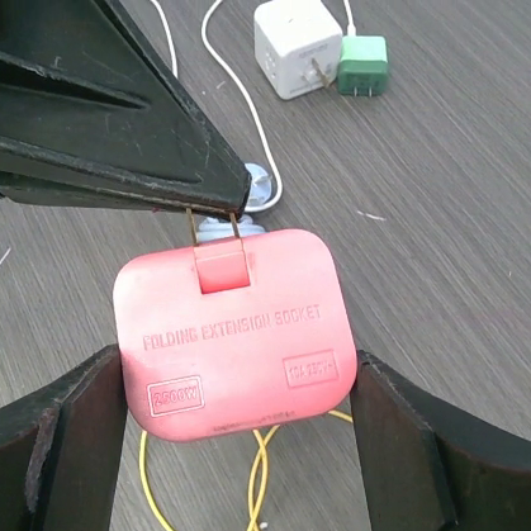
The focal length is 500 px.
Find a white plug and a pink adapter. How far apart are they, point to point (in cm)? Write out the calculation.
White plug: pixel (298, 37), depth: about 38.9 cm
Pink adapter: pixel (237, 341), depth: about 13.5 cm
Difference in the image plane: about 22.4 cm
Depth difference = 38.9 - 13.5 = 25.4 cm
Straight-line distance = sqrt(difference in the image plane^2 + depth difference^2) = sqrt(22.4^2 + 25.4^2) = 33.9 cm
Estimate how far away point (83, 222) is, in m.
0.40
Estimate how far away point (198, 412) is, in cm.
13.3
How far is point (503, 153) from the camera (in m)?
0.41
